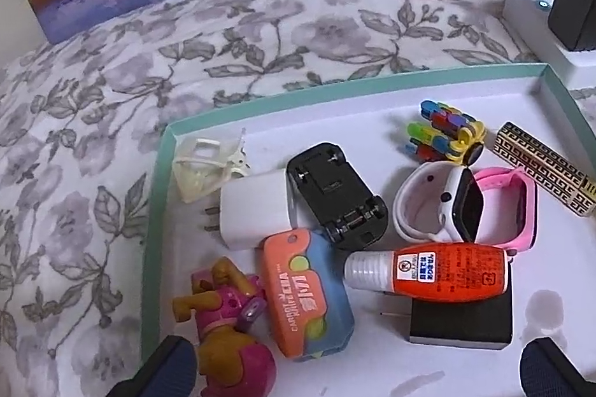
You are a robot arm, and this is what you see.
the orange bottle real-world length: 3.0 in.
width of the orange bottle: 1.0 in.
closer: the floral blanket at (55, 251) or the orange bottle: The orange bottle.
